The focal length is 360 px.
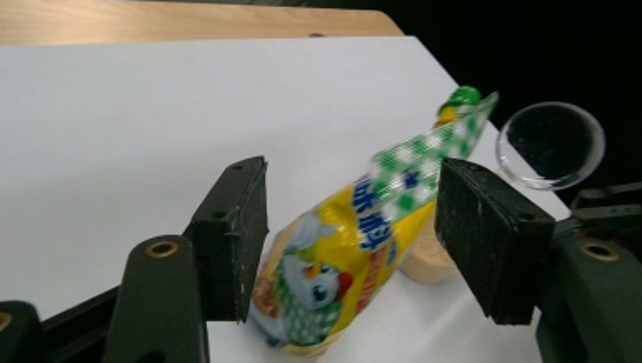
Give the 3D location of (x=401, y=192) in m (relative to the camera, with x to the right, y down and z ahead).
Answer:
(0.045, 0.006, 0.204)

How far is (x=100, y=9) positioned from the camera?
38.0 cm

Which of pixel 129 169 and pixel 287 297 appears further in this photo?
pixel 129 169

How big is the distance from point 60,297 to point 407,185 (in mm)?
214

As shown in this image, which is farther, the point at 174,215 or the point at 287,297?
the point at 174,215

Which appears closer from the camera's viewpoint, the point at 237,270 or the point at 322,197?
the point at 237,270

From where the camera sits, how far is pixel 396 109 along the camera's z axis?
515mm

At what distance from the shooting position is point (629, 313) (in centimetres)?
5.3

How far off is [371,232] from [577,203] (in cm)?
20.3

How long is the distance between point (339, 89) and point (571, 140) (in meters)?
0.265

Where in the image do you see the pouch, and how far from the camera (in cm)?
(337, 255), 20.8 cm

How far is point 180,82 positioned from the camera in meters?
0.350

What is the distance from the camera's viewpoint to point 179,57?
367 mm

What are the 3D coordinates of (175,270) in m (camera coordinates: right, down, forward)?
(-0.026, 0.016, 0.064)

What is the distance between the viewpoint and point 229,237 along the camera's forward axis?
2.87 inches

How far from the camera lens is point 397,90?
1.785 ft

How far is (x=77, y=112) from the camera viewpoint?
0.281 metres

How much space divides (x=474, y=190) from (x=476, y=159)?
19.64 inches
